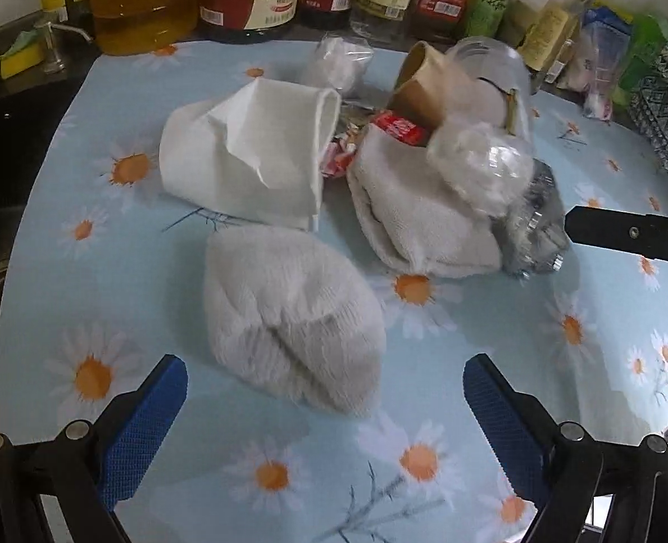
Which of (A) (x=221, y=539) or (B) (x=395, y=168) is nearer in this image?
(A) (x=221, y=539)

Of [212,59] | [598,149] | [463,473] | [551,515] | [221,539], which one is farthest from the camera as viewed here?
[598,149]

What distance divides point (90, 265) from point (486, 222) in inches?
8.83

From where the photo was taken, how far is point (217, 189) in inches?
6.65

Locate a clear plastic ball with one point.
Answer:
(482, 163)

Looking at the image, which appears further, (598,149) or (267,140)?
(598,149)

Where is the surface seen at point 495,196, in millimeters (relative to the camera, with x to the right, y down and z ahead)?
(80, -37, 156)

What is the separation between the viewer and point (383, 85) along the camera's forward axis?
0.899 feet

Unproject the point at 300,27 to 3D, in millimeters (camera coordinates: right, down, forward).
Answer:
(-35, -257, 299)

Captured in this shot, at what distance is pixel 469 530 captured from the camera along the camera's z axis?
0.469 ft

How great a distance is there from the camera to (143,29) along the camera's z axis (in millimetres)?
226

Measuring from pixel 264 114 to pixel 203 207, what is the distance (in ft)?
0.240

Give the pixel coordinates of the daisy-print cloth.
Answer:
(114, 281)

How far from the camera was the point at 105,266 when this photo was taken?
165 mm

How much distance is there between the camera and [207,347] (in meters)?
0.161

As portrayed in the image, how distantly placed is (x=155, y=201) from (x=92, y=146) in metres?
0.081

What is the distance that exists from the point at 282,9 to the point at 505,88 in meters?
0.219

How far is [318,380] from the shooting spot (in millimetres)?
142

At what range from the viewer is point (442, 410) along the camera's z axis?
0.170m
